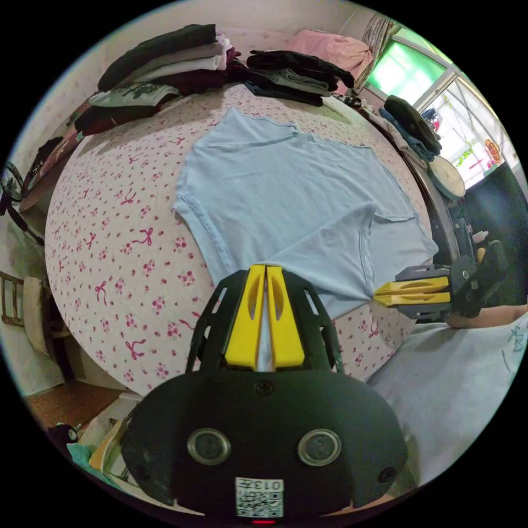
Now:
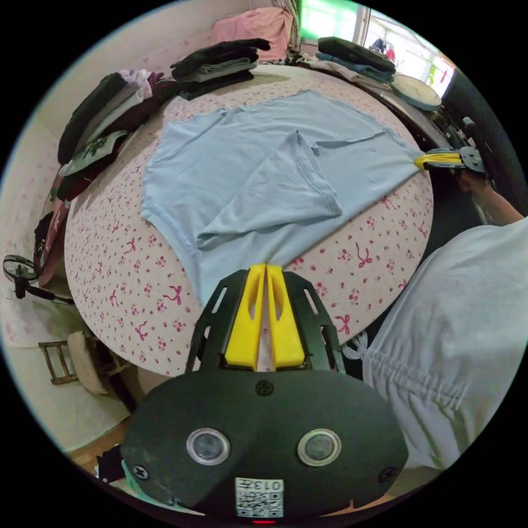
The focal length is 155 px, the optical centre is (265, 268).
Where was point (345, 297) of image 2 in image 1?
[353, 359]
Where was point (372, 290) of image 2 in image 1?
[371, 356]
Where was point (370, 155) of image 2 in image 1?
[400, 239]
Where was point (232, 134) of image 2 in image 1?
[299, 162]
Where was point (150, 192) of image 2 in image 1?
[192, 181]
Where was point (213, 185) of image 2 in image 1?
[274, 214]
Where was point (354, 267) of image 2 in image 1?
[366, 337]
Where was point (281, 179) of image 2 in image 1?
[340, 242]
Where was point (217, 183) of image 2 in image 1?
[278, 215]
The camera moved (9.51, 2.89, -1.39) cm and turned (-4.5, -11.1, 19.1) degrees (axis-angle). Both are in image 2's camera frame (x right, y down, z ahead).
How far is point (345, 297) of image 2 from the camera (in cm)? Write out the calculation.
Match in image 1: (353, 359)
Lens distortion: too large to triangulate
Estimated depth ≈ 16.6 cm
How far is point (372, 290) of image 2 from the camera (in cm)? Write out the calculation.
Match in image 1: (371, 356)
Lens distortion: too large to triangulate
Estimated depth ≈ 16.5 cm
